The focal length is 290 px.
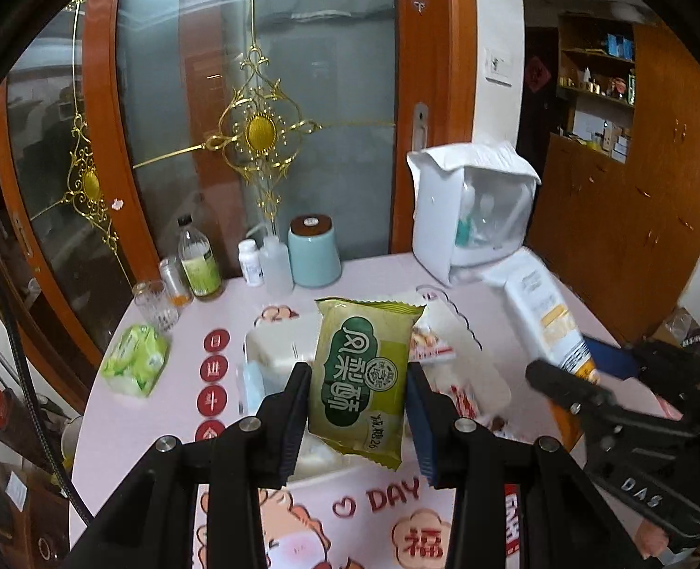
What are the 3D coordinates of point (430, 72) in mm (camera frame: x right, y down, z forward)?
(174, -469, 489)

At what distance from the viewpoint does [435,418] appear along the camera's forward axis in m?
0.08

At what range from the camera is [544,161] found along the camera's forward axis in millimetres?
1721

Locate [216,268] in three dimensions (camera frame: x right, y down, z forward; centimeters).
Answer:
(-29.3, -3.7, 58.5)

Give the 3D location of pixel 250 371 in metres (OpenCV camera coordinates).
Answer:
(-0.119, 0.103, 0.320)

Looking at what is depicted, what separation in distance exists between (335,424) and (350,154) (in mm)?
606

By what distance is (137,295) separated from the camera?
1.695 feet

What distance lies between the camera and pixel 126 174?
0.45 metres

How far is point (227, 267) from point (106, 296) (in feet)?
1.43

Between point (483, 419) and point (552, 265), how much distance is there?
7.144ft

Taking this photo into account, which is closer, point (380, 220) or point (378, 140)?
point (378, 140)

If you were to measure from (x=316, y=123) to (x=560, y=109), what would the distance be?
97.36 inches

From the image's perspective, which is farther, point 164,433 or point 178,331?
point 178,331

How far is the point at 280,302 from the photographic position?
1.938 ft

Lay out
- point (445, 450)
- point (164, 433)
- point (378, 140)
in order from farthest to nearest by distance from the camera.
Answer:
point (378, 140) > point (164, 433) > point (445, 450)

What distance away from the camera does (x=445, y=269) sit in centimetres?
57.4

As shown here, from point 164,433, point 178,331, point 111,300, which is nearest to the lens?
point 164,433

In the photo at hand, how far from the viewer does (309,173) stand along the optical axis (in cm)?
60.1

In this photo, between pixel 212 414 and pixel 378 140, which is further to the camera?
pixel 378 140

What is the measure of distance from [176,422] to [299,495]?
0.756ft

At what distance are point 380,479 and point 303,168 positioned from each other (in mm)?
594

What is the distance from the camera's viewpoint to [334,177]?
0.62m

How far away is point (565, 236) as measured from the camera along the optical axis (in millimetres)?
1699
